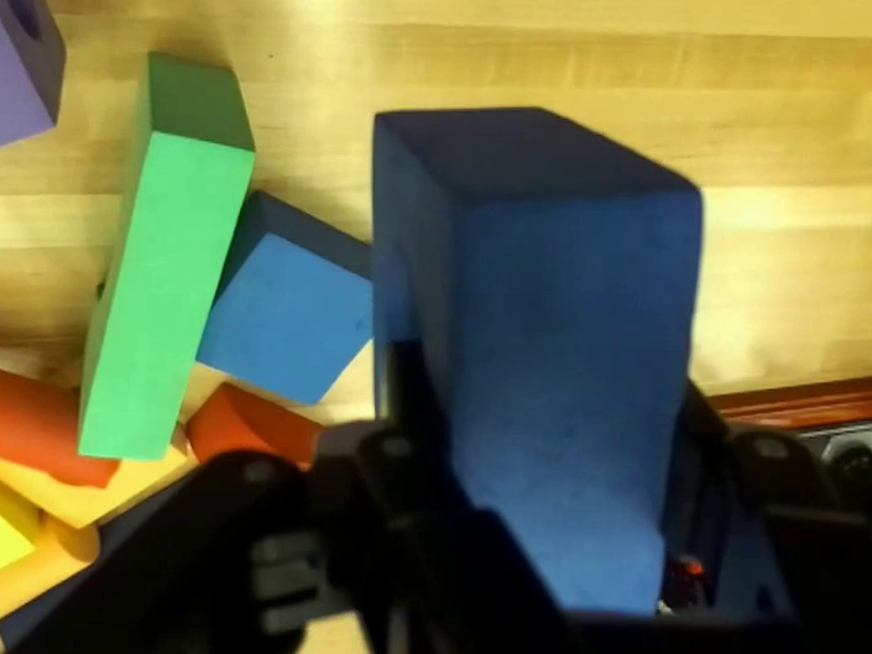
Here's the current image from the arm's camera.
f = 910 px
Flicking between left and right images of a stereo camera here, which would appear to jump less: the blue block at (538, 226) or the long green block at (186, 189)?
The long green block
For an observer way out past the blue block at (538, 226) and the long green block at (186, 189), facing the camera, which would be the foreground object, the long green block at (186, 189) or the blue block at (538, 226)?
The long green block
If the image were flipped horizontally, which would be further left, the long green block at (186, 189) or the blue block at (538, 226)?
The blue block
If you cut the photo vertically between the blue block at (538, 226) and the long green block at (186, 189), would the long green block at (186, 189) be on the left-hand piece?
Yes
